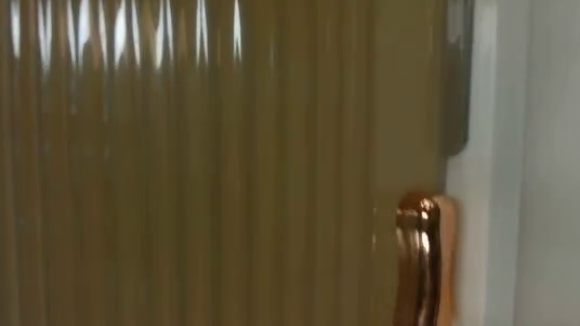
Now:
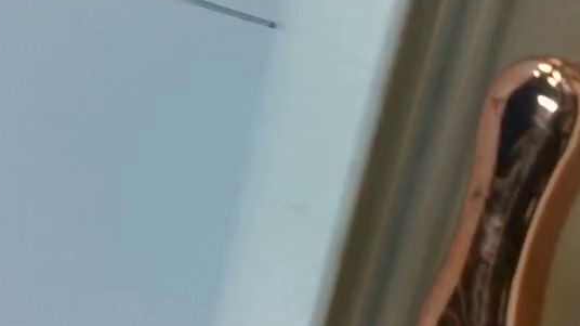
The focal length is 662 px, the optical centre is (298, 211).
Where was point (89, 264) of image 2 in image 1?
out of view
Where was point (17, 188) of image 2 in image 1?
out of view
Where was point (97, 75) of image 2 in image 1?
out of view
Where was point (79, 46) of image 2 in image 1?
out of view
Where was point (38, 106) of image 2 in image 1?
out of view
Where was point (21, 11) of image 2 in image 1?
out of view
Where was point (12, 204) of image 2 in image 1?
out of view
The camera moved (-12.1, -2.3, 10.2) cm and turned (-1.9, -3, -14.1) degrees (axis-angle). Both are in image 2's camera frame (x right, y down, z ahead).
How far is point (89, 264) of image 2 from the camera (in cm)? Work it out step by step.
Same point in image 1: out of view, so can't triangulate
Estimated depth ≈ 34.6 cm
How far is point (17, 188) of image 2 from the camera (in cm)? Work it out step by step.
Same point in image 1: out of view, so can't triangulate
Estimated depth ≈ 31.7 cm
